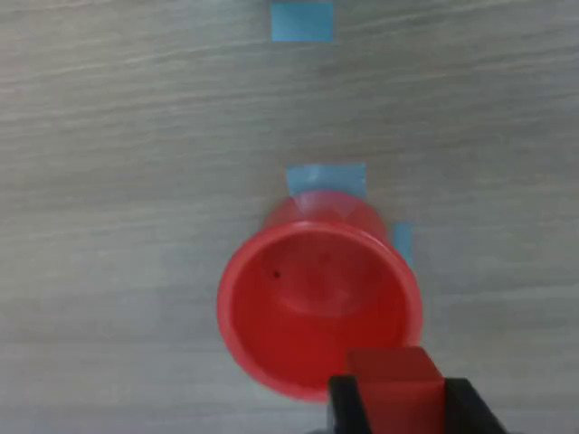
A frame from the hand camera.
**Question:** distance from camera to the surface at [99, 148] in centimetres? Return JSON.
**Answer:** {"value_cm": 31.7}

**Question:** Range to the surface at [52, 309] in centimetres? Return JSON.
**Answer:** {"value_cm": 35.8}

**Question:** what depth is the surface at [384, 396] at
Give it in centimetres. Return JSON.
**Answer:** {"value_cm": 14.9}

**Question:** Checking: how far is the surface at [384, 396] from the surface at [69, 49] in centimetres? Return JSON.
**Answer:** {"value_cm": 25.0}

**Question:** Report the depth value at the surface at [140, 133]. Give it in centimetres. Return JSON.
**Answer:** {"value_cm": 31.1}

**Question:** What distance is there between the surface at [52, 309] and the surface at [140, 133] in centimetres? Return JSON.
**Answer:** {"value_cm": 13.4}

